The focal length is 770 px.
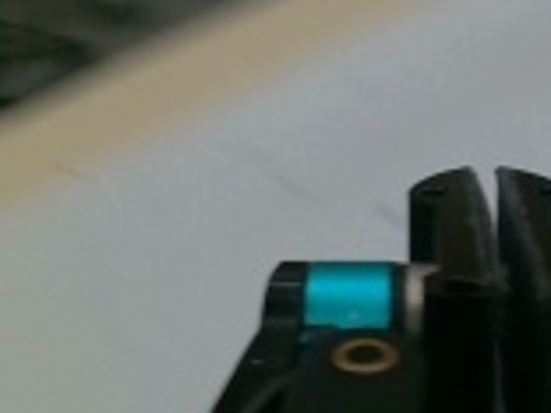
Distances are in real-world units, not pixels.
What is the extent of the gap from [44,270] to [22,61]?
4.373 ft

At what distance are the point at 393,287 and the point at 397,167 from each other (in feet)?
0.589

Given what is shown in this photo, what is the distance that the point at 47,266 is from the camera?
0.272m

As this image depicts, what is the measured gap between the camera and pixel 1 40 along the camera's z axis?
1.576 m

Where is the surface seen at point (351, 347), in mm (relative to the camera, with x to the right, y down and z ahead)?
(7, 14, 73)

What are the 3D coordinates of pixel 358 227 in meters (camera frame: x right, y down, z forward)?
(0.028, 0.007, 0.249)

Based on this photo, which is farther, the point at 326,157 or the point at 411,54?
the point at 411,54

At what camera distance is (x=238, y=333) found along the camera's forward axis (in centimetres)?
23.4

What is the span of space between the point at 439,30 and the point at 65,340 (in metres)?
0.180

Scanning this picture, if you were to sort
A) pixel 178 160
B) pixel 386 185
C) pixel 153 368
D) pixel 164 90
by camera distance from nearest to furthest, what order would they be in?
pixel 153 368 → pixel 386 185 → pixel 178 160 → pixel 164 90

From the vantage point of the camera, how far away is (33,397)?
23.9 centimetres

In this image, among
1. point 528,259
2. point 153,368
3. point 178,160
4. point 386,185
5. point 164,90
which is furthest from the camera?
point 164,90

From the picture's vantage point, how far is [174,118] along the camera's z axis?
1.012 feet

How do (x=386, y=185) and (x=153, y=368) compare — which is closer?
(x=153, y=368)

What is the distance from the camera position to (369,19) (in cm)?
32.0

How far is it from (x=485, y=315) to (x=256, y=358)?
0.024 m

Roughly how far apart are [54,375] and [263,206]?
0.082 metres

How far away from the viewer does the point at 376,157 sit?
0.877 feet

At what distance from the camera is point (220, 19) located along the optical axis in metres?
0.347

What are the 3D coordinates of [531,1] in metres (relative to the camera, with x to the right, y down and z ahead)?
(0.105, -0.085, 0.302)

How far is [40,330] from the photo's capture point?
0.255 meters

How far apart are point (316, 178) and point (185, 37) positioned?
0.113 metres

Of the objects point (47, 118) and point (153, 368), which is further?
point (47, 118)
